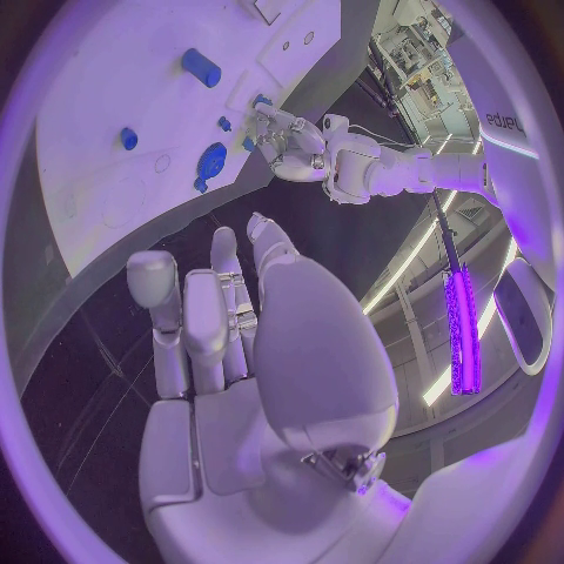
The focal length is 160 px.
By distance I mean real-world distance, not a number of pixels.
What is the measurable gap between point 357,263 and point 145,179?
136.1 centimetres

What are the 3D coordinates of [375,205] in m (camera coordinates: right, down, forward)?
(0.801, -0.501, 1.089)

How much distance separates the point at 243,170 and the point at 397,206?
1.37 meters

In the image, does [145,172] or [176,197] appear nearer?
[145,172]

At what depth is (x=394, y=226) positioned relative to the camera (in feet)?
3.75

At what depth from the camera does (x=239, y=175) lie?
1.322 feet

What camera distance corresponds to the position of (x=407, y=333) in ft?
6.72

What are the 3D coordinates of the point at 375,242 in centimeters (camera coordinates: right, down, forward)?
(83.4, -26.6, 117.8)

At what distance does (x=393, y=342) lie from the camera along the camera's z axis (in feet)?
7.13

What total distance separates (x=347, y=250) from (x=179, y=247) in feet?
3.80

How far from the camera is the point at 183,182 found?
22.0 centimetres

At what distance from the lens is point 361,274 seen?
4.058ft

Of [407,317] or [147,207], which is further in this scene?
[407,317]

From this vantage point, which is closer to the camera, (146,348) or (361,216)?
(146,348)

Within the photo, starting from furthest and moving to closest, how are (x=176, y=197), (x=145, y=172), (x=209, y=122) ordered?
(x=176, y=197) → (x=209, y=122) → (x=145, y=172)

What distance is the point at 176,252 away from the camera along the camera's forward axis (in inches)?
26.93

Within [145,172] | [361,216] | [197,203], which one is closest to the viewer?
[145,172]

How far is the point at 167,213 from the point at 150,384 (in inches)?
25.07

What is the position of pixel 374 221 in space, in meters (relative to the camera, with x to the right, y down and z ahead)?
(0.803, -0.399, 1.130)

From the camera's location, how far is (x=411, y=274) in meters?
2.64

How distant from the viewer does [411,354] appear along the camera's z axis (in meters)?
1.95

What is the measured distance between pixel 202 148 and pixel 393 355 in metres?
3.08

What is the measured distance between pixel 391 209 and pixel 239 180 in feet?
4.30
